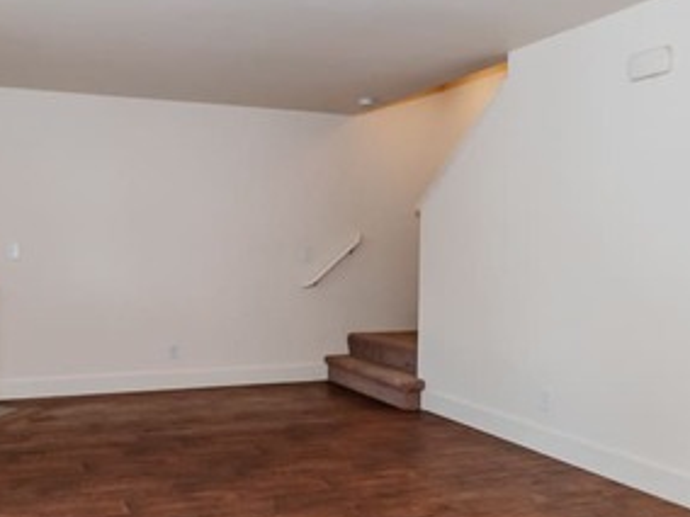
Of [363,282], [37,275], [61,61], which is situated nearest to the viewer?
[61,61]

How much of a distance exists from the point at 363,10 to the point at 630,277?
1953 mm

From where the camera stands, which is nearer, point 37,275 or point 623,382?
point 623,382

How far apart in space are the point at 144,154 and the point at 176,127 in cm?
36

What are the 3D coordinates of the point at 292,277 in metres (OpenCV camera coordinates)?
(-0.49, 0.17, 6.65)

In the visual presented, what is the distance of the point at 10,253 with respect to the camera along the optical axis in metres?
5.63

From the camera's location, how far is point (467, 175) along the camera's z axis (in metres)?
5.20

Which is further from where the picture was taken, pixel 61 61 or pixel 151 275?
pixel 151 275

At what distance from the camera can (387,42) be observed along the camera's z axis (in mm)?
4480

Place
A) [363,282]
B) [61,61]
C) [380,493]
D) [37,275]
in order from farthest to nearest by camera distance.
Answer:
[363,282]
[37,275]
[61,61]
[380,493]

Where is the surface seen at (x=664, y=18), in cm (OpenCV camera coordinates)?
(154, -118, 380)

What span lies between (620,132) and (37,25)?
321 cm

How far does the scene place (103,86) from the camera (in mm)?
5544

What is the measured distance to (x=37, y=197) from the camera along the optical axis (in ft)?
18.7

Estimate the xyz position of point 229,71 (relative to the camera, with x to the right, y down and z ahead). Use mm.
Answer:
(-825, -1316, 5140)

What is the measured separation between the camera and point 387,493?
3.75 metres

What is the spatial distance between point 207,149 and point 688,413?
13.6 ft

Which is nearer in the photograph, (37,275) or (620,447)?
(620,447)

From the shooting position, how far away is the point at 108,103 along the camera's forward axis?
592cm

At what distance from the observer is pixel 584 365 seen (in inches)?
170

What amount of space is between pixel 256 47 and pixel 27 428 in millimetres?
2892

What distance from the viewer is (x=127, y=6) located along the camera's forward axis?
366 centimetres

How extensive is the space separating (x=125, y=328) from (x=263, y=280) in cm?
128
